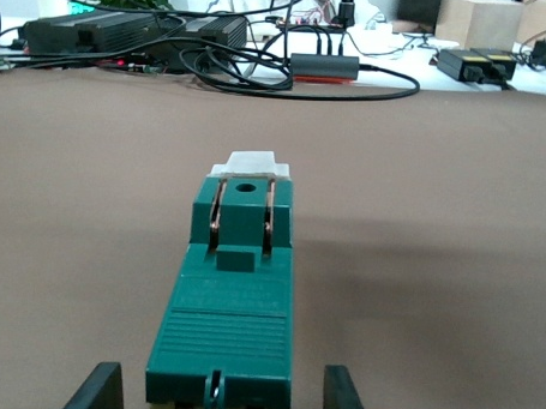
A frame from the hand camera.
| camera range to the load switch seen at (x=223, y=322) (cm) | 15.0 |
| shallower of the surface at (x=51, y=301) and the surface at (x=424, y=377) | surface at (x=424, y=377) |
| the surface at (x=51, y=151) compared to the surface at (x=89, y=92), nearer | surface at (x=51, y=151) |
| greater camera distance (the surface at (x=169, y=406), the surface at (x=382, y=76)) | surface at (x=382, y=76) |
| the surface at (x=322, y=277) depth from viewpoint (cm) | 22.7 |
